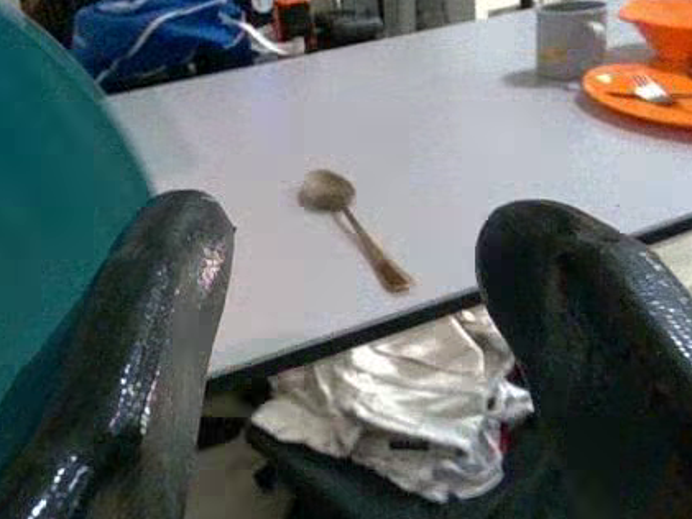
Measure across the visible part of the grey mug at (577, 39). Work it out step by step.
Physical size ≈ 7.5 cm
Edges: (536, 39), (607, 39)
Size in pixels = 607 − 536 = 71 px
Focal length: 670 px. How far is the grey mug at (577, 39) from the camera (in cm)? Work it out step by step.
Depth = focal length × physical size / size in pixels = 670 × 7.5 / 71 = 70.8 cm
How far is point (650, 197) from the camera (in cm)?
47.1
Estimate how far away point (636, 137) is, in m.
0.58
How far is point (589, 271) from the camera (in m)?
0.07
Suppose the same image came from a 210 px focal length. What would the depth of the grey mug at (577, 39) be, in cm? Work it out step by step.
Depth = focal length × physical size / size in pixels = 210 × 7.5 / 71 = 22.2 cm
